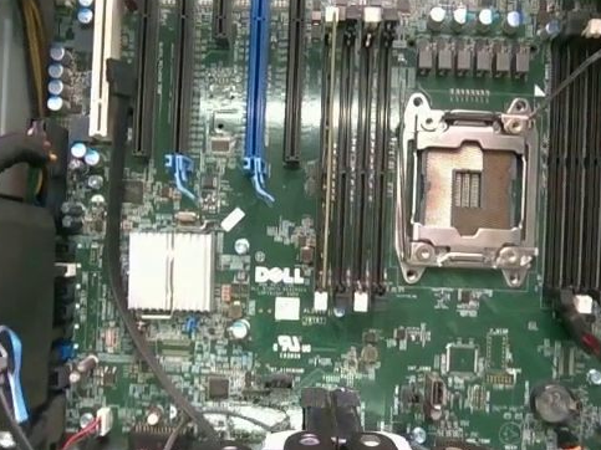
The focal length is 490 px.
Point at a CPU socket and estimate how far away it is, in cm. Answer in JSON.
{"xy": [465, 184], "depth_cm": 26.6}
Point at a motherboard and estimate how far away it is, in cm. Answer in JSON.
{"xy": [363, 215], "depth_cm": 26.6}
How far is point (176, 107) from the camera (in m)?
0.262
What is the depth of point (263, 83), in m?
0.263
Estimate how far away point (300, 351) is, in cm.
26.9
